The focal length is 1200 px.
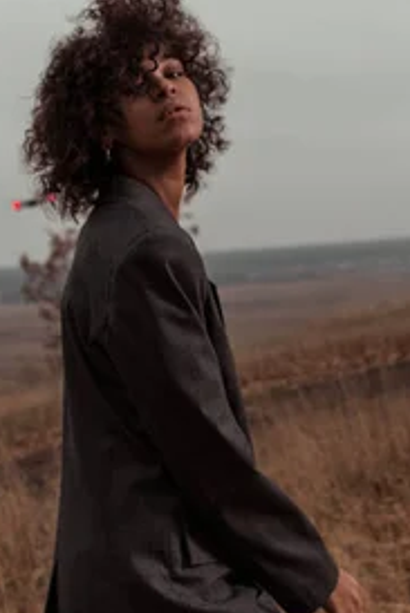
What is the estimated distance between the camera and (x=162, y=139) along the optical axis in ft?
8.34

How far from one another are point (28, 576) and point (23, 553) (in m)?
0.39

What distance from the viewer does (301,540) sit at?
94.8 inches

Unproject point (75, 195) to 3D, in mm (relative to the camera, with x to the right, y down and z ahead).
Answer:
(-290, -247, 2660)

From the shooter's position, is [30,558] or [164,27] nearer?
[164,27]

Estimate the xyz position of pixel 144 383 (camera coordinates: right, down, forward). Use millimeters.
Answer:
(-114, 143, 2272)

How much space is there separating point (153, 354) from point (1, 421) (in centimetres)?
1191

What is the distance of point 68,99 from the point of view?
2.60 m

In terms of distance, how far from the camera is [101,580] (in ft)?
7.77

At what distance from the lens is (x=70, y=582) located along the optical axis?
8.10 ft

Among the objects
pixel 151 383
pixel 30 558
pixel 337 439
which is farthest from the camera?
pixel 337 439

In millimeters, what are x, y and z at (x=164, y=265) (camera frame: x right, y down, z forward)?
(-77, -80, 2296)

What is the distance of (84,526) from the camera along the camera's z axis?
243 cm

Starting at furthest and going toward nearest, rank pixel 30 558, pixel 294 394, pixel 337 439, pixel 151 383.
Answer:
1. pixel 294 394
2. pixel 337 439
3. pixel 30 558
4. pixel 151 383

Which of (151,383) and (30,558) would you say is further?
(30,558)

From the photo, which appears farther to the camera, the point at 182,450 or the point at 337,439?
the point at 337,439

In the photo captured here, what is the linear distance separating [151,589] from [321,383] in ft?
37.2

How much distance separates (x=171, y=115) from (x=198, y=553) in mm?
898

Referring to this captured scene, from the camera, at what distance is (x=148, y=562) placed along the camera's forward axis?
232 cm

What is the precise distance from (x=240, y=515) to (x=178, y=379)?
30cm

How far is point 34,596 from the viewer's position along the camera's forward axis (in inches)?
254

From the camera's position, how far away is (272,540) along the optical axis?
236cm

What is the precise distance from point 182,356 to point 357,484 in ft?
20.6
